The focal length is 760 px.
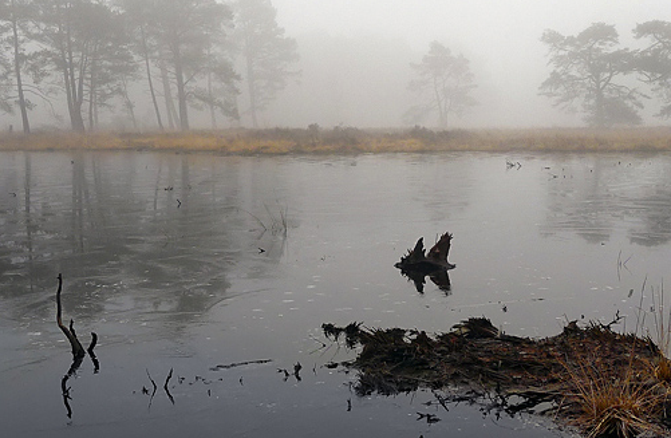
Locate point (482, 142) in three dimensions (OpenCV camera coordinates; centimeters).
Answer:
(823, -426, 4182)

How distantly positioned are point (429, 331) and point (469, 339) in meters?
0.96

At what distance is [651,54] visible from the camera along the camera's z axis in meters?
55.8

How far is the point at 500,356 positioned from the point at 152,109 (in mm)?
74453

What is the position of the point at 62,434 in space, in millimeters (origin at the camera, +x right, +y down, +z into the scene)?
(-2047, 1637, 5973)

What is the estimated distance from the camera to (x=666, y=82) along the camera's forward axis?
56542 mm

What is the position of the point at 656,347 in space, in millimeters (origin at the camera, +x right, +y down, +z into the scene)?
(2762, 1106, 6224)

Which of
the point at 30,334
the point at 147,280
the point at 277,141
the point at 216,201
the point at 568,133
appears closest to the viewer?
the point at 30,334

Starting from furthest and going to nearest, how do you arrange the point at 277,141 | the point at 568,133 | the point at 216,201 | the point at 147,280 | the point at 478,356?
the point at 568,133, the point at 277,141, the point at 216,201, the point at 147,280, the point at 478,356

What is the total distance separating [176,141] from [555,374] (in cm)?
3851

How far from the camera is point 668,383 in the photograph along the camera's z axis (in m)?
5.84

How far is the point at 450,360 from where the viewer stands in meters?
6.74

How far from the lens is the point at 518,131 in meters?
52.8

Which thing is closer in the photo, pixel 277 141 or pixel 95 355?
pixel 95 355

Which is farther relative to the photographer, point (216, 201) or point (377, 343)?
point (216, 201)

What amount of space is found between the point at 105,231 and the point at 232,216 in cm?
281

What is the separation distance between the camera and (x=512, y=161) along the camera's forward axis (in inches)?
1296

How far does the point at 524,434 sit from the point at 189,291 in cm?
580

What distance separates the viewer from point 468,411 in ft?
19.7

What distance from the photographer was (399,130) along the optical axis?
2082 inches

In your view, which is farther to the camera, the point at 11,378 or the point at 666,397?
the point at 11,378

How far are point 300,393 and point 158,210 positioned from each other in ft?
40.6

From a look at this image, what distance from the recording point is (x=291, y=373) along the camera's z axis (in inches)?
277
